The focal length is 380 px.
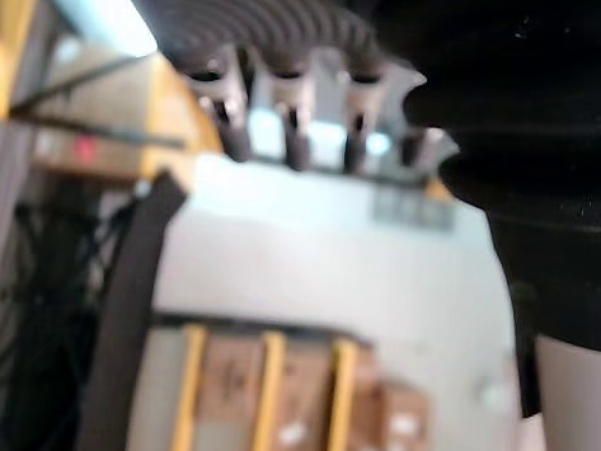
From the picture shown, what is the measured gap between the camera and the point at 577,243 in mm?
82

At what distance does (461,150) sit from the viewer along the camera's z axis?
0.285 ft

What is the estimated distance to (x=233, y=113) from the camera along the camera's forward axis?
16.9 centimetres

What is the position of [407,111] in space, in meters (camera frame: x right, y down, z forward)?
(0.024, -0.025, 0.087)

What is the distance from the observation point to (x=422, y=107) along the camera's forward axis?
0.245 ft

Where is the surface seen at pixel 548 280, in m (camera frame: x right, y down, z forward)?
(0.060, 0.013, 0.091)

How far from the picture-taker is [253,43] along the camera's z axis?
97 mm

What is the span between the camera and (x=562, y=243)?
0.269 ft

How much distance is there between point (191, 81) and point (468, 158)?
0.345ft

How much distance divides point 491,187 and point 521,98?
2.5 cm

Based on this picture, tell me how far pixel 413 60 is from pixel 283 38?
0.118 ft

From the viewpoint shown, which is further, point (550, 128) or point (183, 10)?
point (183, 10)

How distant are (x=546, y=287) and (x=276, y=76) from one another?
0.12 meters

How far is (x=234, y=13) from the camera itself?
3.38 inches

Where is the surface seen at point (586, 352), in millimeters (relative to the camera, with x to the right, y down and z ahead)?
(74, 33, 96)

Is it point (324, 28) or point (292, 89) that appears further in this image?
point (292, 89)

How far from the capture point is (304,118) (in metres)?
0.19

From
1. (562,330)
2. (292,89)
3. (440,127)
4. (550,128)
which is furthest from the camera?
(292,89)

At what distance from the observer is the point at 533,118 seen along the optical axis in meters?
0.06

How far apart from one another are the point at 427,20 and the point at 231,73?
97 millimetres

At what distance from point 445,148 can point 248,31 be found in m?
0.11

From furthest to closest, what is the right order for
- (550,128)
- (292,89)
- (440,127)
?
(292,89) → (440,127) → (550,128)
